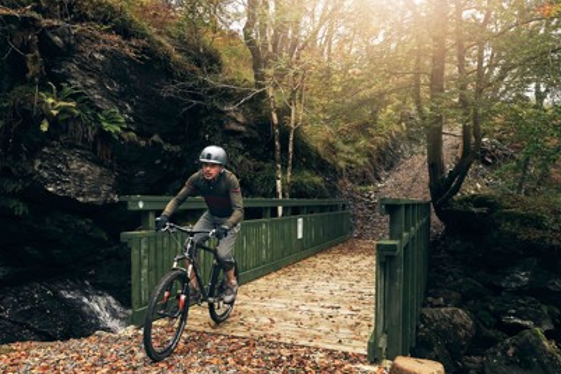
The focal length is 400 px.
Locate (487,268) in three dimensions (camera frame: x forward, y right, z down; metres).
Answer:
(11.23, 5.65, 2.27)

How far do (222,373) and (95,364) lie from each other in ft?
4.82

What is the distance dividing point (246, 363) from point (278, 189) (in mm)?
10209

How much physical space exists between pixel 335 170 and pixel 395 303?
53.8 ft

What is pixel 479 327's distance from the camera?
9.44 metres

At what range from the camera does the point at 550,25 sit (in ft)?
32.3

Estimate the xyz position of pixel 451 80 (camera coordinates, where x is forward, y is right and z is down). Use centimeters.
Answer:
(1096, 443, -275)

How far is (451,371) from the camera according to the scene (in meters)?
7.62

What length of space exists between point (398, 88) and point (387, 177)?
1392cm

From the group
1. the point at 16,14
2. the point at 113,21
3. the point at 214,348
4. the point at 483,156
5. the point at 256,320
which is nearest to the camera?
the point at 214,348

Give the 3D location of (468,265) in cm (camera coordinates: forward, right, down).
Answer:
(1183, 540, 231)

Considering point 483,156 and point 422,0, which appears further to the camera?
point 483,156

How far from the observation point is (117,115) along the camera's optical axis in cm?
1175

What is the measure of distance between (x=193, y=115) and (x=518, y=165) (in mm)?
12002

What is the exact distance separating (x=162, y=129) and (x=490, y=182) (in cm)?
1652

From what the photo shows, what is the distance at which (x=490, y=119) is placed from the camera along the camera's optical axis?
11.2 m

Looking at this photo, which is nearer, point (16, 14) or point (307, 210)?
point (16, 14)

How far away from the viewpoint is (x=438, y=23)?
10.6 meters

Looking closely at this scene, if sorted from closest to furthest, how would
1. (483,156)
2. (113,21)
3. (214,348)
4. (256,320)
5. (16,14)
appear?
(214,348) → (256,320) → (16,14) → (113,21) → (483,156)

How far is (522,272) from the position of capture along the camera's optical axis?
1037 cm

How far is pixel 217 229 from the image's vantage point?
495 cm

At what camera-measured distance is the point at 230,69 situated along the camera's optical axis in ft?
53.1

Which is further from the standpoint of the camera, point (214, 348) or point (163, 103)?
point (163, 103)
